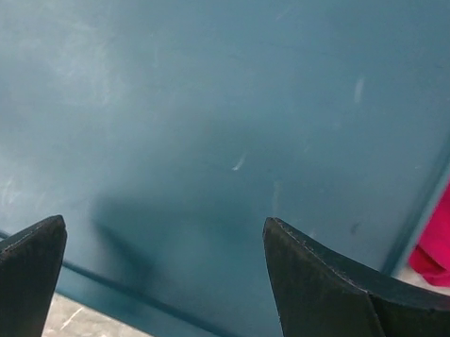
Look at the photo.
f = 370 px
### Give the straight-line distance between the red cloth @ (441, 254) and the tool tip.
Close to 229mm.

